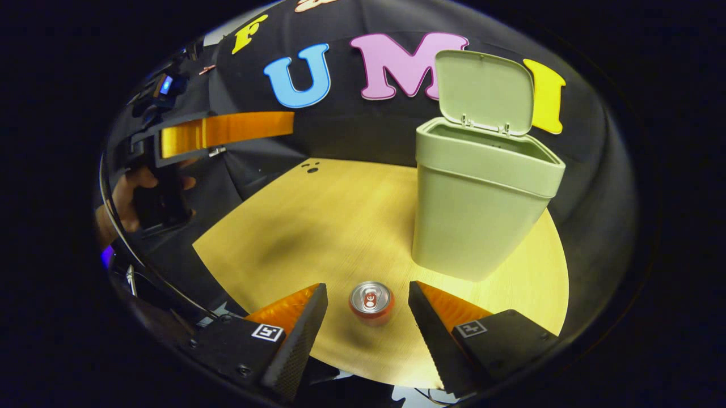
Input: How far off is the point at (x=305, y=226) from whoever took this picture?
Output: approximately 0.476 meters
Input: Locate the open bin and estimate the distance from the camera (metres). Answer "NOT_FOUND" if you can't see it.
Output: (x=482, y=187), 0.163 meters
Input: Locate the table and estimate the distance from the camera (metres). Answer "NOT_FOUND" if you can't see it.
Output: (x=317, y=226), 0.468 meters
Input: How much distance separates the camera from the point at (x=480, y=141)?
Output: approximately 0.283 meters
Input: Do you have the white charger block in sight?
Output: no
